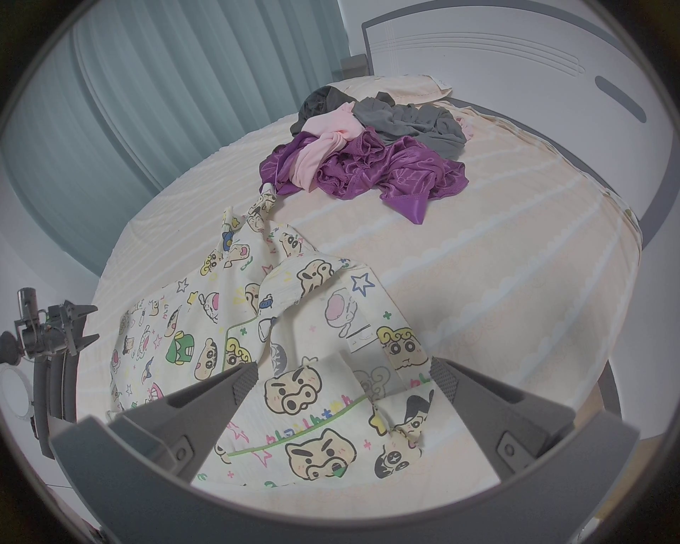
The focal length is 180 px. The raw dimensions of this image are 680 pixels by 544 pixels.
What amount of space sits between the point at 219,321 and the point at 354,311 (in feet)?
0.524

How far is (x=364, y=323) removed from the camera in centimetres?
17.3

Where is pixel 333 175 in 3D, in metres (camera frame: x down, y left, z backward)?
(-0.150, 0.009, -0.266)

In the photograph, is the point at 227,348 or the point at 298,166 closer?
the point at 227,348

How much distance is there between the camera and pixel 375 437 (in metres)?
0.105

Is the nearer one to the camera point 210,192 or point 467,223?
point 467,223

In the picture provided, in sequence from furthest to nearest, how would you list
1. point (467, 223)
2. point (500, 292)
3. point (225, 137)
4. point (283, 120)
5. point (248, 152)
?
point (225, 137) > point (283, 120) > point (248, 152) > point (467, 223) > point (500, 292)

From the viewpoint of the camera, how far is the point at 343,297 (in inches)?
7.63

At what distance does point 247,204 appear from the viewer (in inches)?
13.72

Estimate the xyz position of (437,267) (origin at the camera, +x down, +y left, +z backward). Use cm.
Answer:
(-0.5, -10.9, -18.8)

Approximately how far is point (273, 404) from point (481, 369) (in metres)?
0.182

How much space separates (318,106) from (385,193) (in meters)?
0.385

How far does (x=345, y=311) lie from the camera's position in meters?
0.186

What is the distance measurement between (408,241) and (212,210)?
0.453m

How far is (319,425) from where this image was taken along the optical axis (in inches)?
4.53

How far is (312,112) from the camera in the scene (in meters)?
0.399

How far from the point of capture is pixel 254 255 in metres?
0.212

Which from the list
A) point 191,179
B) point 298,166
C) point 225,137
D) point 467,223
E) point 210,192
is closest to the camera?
point 467,223

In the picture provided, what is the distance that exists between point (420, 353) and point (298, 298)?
0.121 metres

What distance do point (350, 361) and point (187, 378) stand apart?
209 mm

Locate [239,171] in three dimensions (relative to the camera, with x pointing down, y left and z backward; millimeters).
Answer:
(-318, 315, -488)

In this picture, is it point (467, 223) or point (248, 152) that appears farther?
point (248, 152)

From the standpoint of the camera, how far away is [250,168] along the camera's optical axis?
0.468 metres
